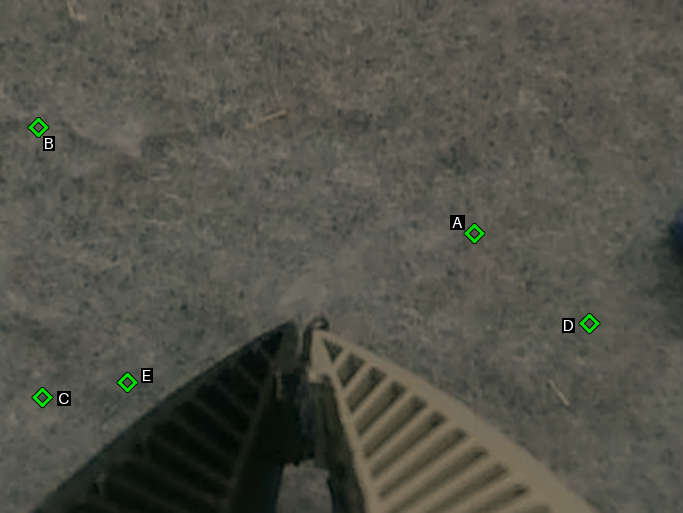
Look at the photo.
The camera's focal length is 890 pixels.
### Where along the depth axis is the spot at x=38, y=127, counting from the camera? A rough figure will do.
140 mm

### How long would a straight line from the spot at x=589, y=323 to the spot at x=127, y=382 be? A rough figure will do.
70 mm

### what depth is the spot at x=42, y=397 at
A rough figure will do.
140 mm

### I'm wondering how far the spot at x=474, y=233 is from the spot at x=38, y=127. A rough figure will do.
70 mm

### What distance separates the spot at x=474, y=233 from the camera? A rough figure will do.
131 mm

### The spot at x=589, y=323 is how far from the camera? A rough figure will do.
129 mm

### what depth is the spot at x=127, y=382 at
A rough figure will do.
138 mm

